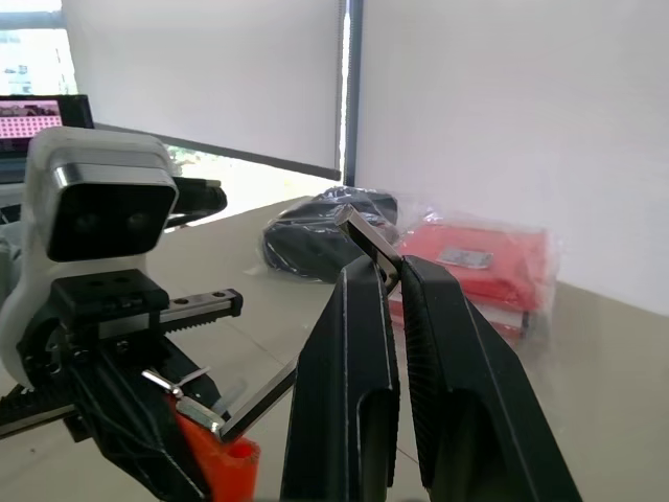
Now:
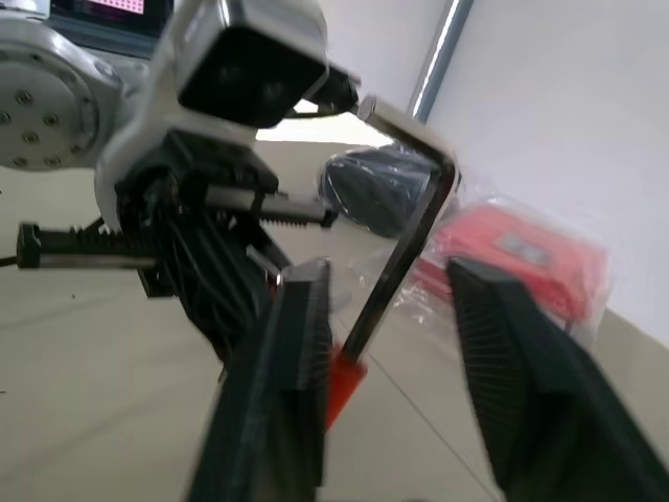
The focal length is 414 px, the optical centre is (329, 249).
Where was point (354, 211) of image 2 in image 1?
[302, 268]
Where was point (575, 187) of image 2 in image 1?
[502, 180]
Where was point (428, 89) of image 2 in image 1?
[348, 128]
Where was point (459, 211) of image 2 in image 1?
[400, 237]
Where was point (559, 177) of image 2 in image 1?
[486, 175]
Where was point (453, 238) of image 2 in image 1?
hidden
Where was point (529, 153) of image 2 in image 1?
[452, 161]
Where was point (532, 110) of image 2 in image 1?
[441, 123]
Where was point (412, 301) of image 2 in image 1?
hidden
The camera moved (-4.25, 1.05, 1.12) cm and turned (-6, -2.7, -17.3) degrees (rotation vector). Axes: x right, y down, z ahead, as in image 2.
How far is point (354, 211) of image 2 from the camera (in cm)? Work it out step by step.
Match in image 1: (302, 268)
Lens distortion: small
With the camera's turn undone = (302, 268) rotated by (6, 2.7, 17.3) degrees = (323, 219)
Shift in x = 323 - 354 = -31 px
Pixels from centre = 323 - 329 = -6 px
Depth = (focal length * move right - pixels from centre * move ahead) / shift = (414 * (-4.25) - (-6) * 1.12) / (-31) = (-1759.5 - (-6.72)) / (-31) = -1752.78 / (-31) = 56.5 cm
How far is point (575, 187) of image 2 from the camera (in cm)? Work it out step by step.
Match in image 1: (502, 180)
Lens distortion: small
With the camera's turn undone = (502, 180) rotated by (6, 2.7, 17.3) degrees = (548, 193)
Shift in x = 548 - 575 = -27 px
Pixels from centre = 548 - 329 = 219 px
Depth = (focal length * move right - pixels from centre * move ahead) / shift = (414 * (-4.25) - 219 * 1.12) / (-27) = (-1759.5 - 245.28) / (-27) = -2004.78 / (-27) = 74.3 cm
